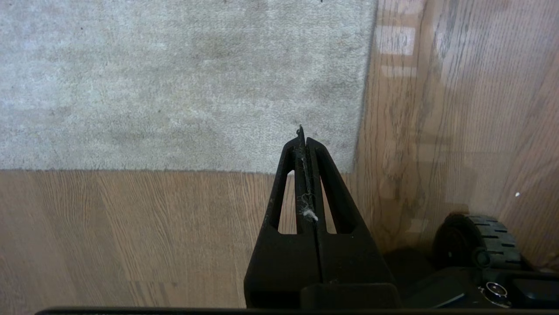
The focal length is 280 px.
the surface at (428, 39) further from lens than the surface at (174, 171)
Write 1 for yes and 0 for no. 0
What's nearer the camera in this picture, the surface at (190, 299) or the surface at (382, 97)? the surface at (382, 97)
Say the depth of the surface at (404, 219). about 54.8 centimetres
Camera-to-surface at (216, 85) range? about 45.0 centimetres
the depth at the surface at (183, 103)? about 46.4 centimetres
